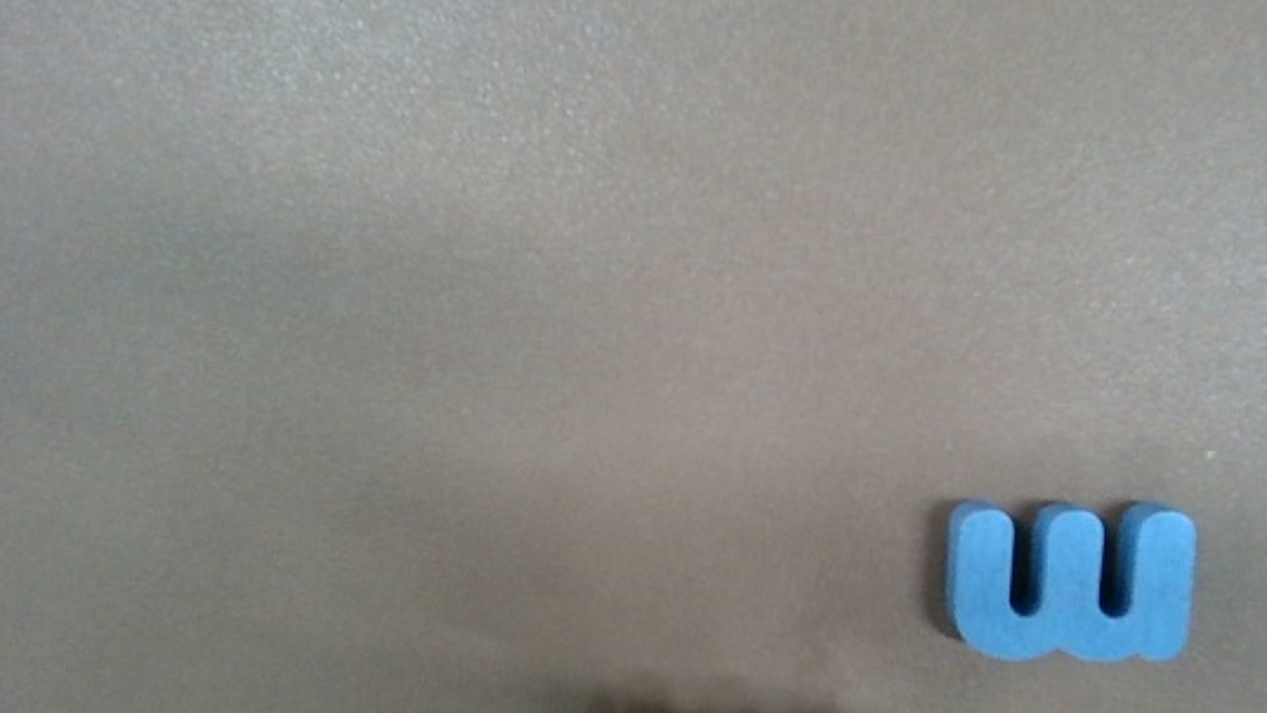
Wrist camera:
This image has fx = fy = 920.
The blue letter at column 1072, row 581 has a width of 2.3 cm.
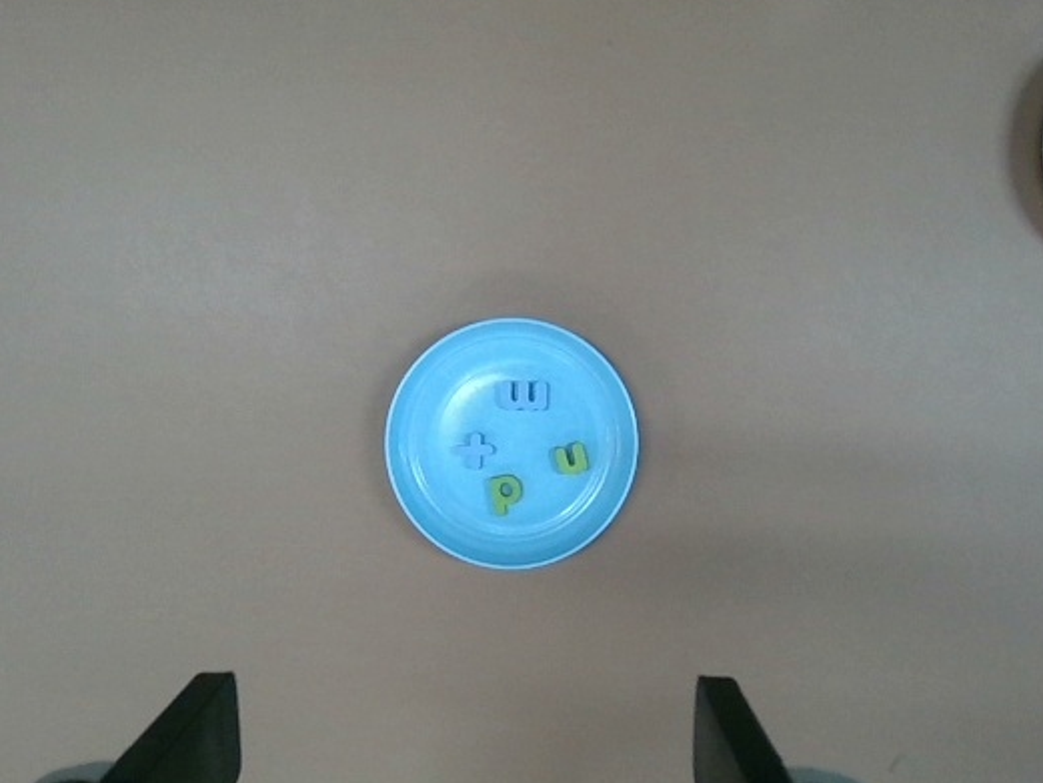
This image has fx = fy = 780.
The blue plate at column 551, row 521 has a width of 19.9 cm.
